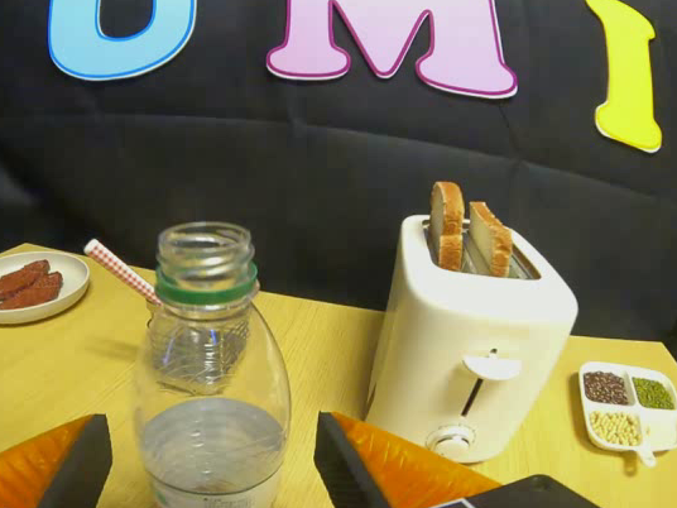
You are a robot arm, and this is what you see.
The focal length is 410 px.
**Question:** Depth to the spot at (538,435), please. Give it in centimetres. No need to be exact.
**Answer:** 31 centimeters

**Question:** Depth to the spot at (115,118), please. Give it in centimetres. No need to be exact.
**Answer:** 54 centimeters

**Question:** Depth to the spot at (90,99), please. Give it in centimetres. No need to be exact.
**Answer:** 53 centimeters

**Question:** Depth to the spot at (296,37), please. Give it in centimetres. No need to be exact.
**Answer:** 49 centimeters

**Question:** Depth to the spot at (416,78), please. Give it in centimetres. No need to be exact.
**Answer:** 50 centimeters

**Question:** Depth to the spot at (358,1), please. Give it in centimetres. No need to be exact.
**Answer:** 46 centimeters

